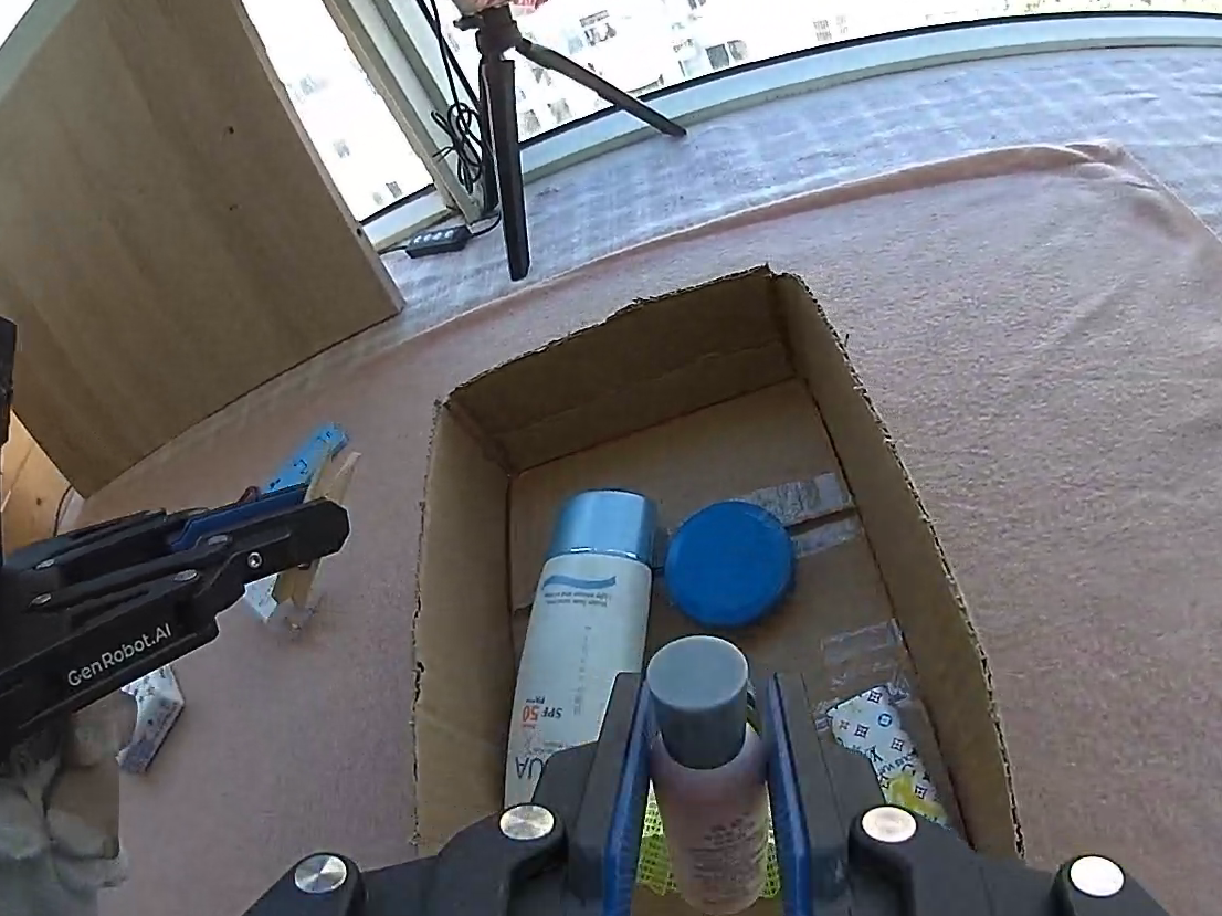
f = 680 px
(1) Okay, and how long is the grey cap near (699, 675)?
Solution: around 0.8 in
(2) Tell me the width of the grey cap near (699, 675) in the real world.
Solution: About 0.5 in across.
(3) Tell me the distance from the viewpoint to the lotion bottle near (705, 755).
Solution: Around 3.9 in.
(4) Report the point-to-point distance between the tripod near (496, 32) and the grey cap near (699, 675).
Solution: I'd say 18.4 in.
